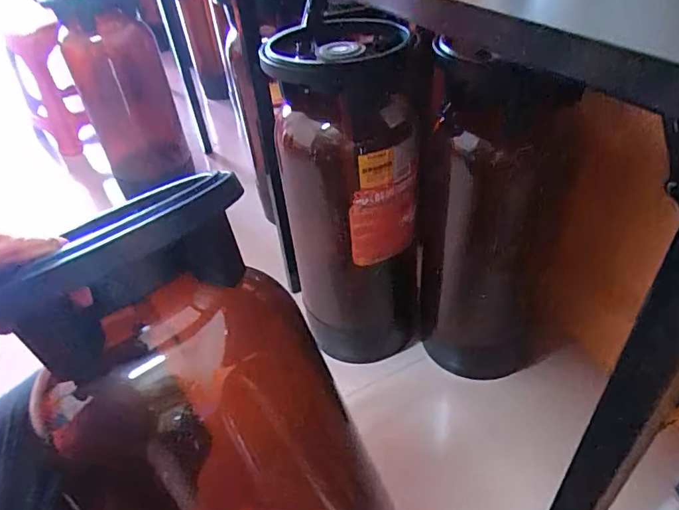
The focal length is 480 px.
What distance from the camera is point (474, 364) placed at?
945mm

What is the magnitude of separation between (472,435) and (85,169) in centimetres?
156.3

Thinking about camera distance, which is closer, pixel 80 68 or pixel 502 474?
pixel 502 474

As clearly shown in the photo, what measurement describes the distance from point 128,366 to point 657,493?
0.84m

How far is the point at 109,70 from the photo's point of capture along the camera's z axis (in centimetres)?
134.1

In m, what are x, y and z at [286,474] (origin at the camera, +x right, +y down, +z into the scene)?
(-0.046, 0.194, 0.435)

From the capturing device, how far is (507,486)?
0.87 m

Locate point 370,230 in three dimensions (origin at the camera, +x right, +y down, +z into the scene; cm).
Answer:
(5.1, -4.0, 77.1)

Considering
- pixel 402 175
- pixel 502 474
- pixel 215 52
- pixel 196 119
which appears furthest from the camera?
pixel 215 52

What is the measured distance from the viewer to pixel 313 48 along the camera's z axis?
76.5cm

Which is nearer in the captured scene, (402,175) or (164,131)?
(402,175)

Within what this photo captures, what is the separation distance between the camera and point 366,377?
0.99 m

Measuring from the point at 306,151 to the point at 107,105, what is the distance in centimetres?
88.3

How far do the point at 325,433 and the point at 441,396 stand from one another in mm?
526

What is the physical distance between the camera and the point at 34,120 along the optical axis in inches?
71.36

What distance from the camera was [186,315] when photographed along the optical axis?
0.39 metres

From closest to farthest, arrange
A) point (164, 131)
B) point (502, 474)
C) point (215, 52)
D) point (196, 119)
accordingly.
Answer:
point (502, 474) < point (164, 131) < point (196, 119) < point (215, 52)

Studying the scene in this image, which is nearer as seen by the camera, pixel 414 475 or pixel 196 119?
pixel 414 475

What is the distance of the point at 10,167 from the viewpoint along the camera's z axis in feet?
6.39

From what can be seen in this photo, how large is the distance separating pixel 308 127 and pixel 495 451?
2.182 ft

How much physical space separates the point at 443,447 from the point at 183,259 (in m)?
0.70

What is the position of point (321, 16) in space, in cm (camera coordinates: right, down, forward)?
(-3.0, -39.9, 80.8)

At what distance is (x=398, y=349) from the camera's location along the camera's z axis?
1.00 meters
